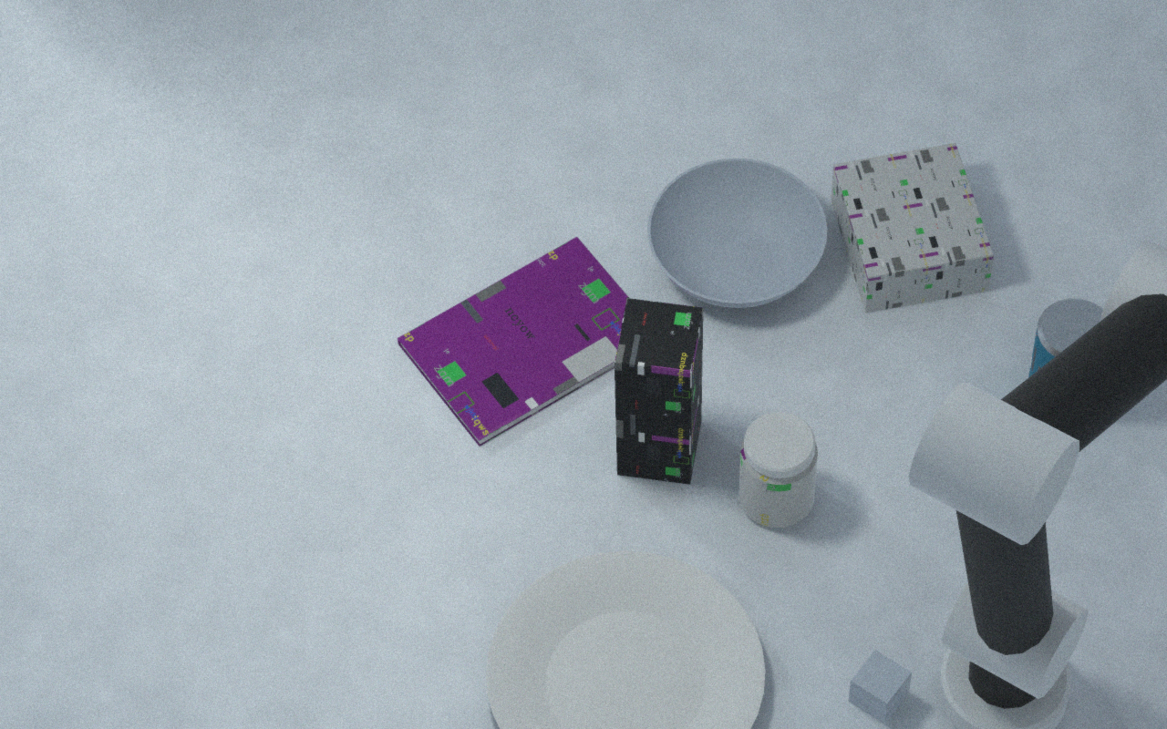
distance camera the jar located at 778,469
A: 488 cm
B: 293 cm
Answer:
B
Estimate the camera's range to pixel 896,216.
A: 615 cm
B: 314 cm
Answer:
B
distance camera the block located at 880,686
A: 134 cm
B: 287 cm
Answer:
B
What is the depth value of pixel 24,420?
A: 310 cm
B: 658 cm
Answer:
A
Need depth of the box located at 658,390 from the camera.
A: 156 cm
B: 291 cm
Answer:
B
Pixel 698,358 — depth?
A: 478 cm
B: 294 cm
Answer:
B
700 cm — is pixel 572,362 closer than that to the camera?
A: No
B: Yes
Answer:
B
